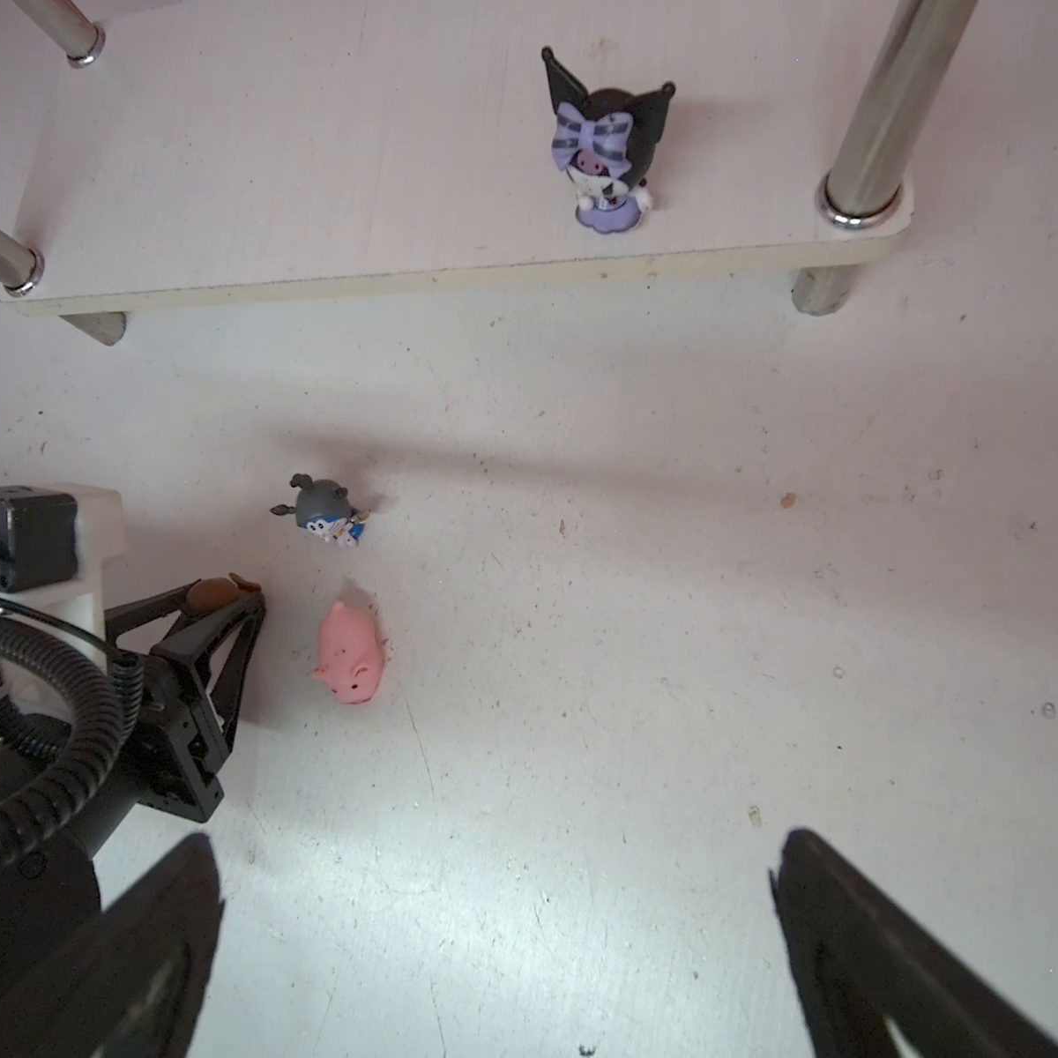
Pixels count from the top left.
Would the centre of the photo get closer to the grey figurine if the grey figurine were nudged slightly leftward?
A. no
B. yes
A.
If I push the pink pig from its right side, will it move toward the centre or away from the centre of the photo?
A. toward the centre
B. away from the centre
B.
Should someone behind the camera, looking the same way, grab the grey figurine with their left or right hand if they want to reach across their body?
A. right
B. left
A.
